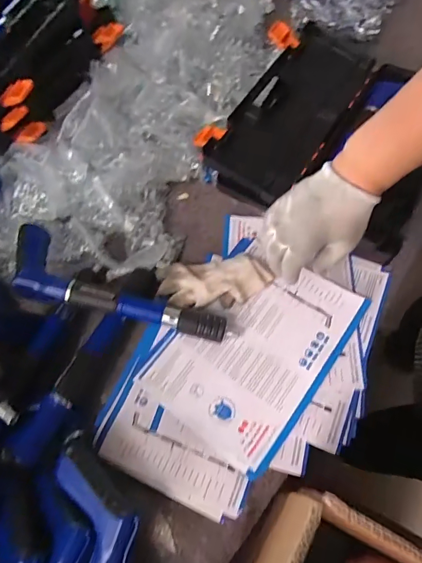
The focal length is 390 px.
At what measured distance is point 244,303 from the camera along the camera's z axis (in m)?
0.541

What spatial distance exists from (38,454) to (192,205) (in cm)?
42.2

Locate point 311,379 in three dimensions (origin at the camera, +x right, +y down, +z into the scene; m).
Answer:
(0.124, 0.121, 0.488)

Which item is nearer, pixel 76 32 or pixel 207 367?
pixel 207 367

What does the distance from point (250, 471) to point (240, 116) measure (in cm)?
50.0

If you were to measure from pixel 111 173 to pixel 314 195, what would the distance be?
0.344 m

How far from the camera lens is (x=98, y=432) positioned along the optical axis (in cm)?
49.0

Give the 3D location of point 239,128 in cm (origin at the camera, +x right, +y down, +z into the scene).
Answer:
(4.3, -23.4, 60.5)

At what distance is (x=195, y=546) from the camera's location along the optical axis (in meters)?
0.435

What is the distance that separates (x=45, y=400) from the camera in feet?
1.588

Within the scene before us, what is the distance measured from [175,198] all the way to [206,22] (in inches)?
14.42

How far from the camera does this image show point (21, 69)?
29.33 inches

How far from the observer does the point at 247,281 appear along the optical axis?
0.530 meters

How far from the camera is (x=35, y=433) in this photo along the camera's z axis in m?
0.460

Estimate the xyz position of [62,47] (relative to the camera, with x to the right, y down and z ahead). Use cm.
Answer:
(-29.1, -46.0, 77.5)

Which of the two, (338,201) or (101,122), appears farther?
(101,122)

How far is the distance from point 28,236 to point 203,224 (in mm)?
263

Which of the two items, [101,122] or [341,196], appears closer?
[341,196]

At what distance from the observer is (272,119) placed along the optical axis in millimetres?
616

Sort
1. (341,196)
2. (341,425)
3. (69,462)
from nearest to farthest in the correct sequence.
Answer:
1. (341,196)
2. (69,462)
3. (341,425)

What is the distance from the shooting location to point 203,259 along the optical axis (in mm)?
601

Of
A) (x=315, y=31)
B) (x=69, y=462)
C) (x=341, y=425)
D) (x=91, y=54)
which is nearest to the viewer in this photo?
(x=69, y=462)

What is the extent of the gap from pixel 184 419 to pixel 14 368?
216 millimetres
